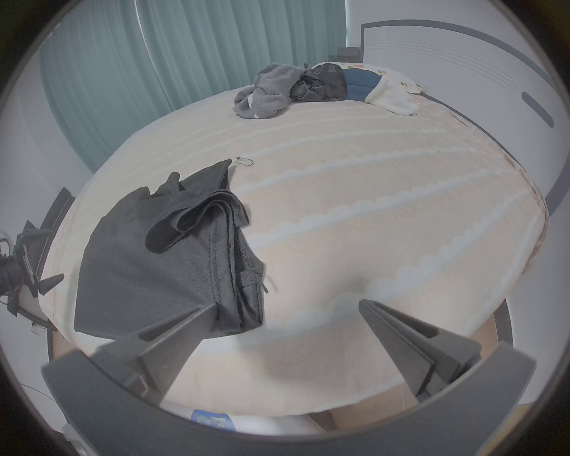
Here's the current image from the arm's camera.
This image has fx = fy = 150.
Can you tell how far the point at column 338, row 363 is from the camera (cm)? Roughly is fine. 8 centimetres
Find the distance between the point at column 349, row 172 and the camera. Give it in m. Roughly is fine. 0.17 metres
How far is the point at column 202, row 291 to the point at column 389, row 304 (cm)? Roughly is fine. 14 centimetres
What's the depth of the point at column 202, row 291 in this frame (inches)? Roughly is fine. 4 inches
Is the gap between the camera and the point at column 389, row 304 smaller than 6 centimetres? No
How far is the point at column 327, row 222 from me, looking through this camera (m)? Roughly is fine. 0.14 metres
